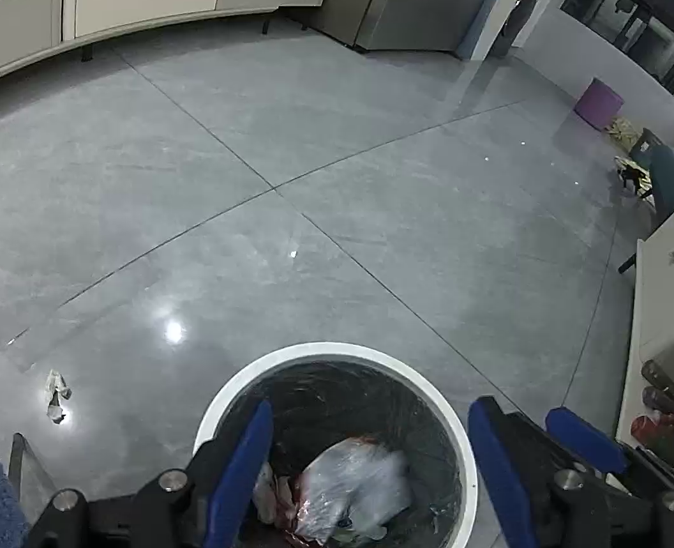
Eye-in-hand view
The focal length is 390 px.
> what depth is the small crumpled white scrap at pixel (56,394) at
469 mm
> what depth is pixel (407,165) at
1108 mm
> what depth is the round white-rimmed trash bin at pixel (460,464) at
322 mm
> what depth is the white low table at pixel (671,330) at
617 mm
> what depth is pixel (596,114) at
2409 mm
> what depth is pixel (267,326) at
660 mm
